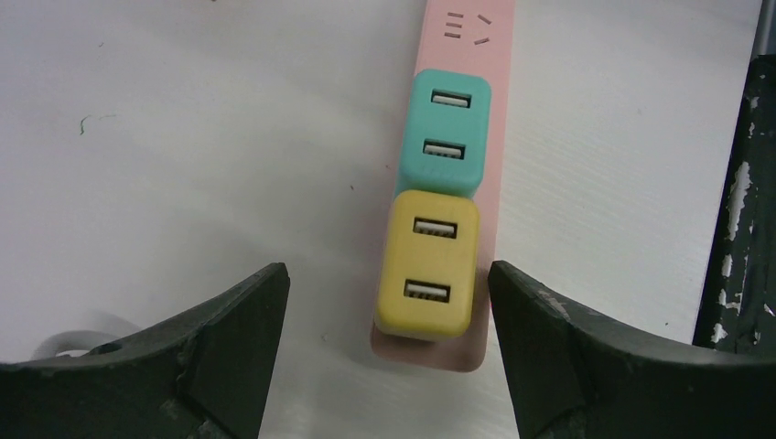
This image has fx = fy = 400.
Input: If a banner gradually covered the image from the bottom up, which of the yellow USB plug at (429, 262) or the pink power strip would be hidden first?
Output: the yellow USB plug
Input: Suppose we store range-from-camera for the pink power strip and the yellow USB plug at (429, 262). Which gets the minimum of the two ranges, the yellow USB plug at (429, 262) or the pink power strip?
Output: the yellow USB plug
